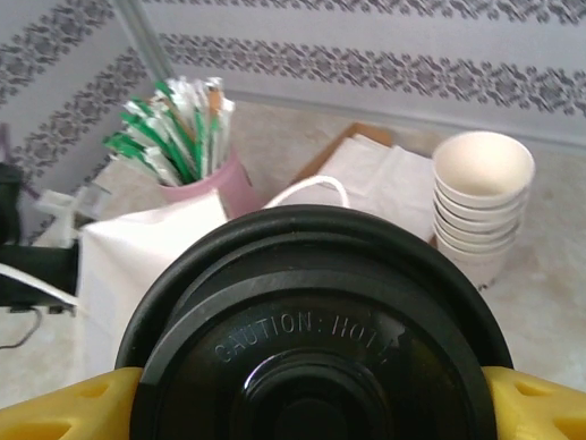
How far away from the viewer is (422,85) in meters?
0.701

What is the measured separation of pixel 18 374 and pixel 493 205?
2.062 feet

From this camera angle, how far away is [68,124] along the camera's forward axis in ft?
2.761

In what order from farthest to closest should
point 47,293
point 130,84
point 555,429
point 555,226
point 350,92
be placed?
point 130,84
point 350,92
point 555,226
point 47,293
point 555,429

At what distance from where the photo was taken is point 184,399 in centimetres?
8.5

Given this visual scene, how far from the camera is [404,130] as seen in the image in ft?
2.326

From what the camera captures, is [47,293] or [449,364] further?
[47,293]

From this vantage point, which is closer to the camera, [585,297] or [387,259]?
[387,259]

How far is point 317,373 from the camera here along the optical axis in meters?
0.080

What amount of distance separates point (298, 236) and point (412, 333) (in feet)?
0.103

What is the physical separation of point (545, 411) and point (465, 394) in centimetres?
1.4

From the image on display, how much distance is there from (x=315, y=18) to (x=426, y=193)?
0.340 m

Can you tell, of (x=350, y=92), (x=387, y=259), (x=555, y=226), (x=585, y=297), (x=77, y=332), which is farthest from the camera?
(x=350, y=92)

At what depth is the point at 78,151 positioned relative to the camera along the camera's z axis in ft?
2.862

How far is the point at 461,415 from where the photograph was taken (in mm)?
81

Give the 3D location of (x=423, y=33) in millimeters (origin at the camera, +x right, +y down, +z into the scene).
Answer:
(188, -268, 634)

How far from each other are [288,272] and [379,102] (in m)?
0.735

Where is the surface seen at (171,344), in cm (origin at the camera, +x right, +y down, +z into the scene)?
(-2.2, 2.3, 8.2)

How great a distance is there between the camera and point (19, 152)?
30.65 inches

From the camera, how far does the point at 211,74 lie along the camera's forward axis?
92.8 cm

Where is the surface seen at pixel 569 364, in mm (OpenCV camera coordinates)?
(290, 152, 452)

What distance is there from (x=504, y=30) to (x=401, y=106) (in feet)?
0.684

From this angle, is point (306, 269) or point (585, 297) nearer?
point (306, 269)
